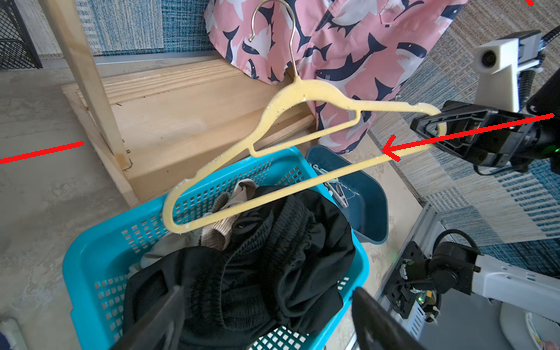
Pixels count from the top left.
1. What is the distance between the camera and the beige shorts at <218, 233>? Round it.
The distance from the camera to the beige shorts at <218, 233> is 26 cm.
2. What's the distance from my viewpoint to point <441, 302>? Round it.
The camera's distance to point <441, 302> comes out to 51 cm.
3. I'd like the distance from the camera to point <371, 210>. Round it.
The distance between the lens and point <371, 210> is 48 cm.
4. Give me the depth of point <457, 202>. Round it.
Point <457, 202> sits 60 cm from the camera.
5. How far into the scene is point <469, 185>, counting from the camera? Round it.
Point <469, 185> lies at roughly 56 cm from the camera.
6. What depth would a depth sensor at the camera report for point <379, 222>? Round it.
The distance from the camera to point <379, 222> is 45 cm.
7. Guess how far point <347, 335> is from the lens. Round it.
The camera sees point <347, 335> at a depth of 38 cm.
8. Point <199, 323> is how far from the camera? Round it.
The distance from the camera to point <199, 323> is 21 cm.
